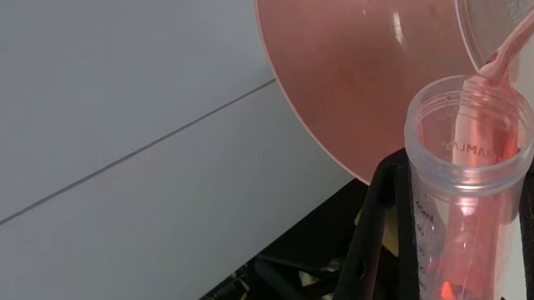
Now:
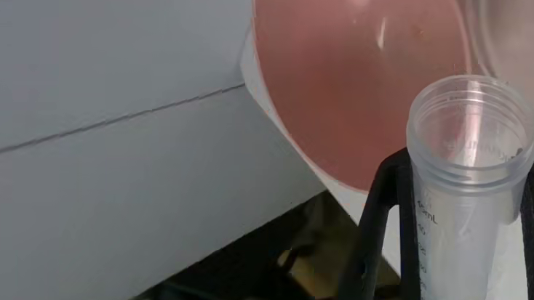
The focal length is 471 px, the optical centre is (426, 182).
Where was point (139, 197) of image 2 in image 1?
[200, 197]
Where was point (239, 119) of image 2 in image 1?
[281, 109]
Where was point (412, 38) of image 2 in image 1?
[429, 18]
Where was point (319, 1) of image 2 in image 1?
out of view
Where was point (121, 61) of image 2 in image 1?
[149, 80]
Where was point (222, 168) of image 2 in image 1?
[275, 157]
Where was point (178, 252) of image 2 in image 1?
[250, 236]
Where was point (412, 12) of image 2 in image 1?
out of view
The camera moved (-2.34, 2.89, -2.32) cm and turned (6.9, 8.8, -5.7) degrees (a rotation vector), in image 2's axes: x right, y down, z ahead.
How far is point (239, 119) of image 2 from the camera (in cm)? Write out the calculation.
In image 1: (281, 109)
Lens distortion: small
Without the rotation = (281, 109) rotated by (-6.9, -8.8, 5.7) degrees = (206, 145)
Shift in x = 206 - 239 = -33 px
Pixels from centre = 206 - 426 = -220 px
Depth = (focal length * move right - pixels from centre * move ahead) / shift = (471 * (-2.34) - (-220) * (-2.32)) / (-33) = (-1102.14 - 510.4) / (-33) = -1612.54 / (-33) = 48.9 cm
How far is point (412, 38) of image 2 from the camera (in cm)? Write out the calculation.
In image 1: (429, 18)
Lens distortion: small
Without the rotation = (429, 18) rotated by (-6.9, -8.8, 5.7) degrees = (371, 76)
Shift in x = 371 - 412 = -41 px
Pixels from centre = 371 - 426 = -55 px
Depth = (focal length * move right - pixels from centre * move ahead) / shift = (471 * (-2.34) - (-55) * (-2.32)) / (-41) = (-1102.14 - 127.6) / (-41) = -1229.74 / (-41) = 30.0 cm
